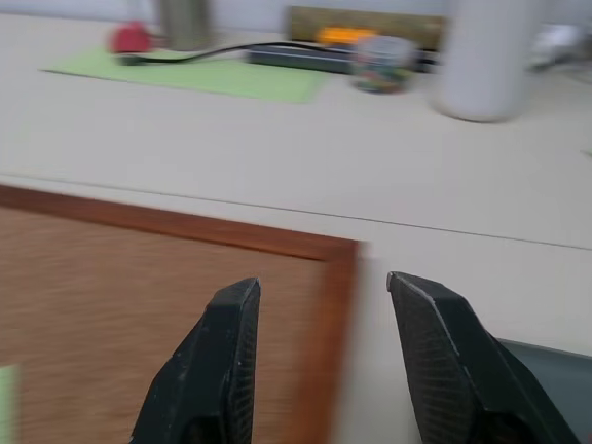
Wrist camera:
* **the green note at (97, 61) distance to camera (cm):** 45.5
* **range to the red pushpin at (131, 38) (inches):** 18.5
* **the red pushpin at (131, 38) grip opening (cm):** 4.4
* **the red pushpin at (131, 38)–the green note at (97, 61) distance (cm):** 4.9
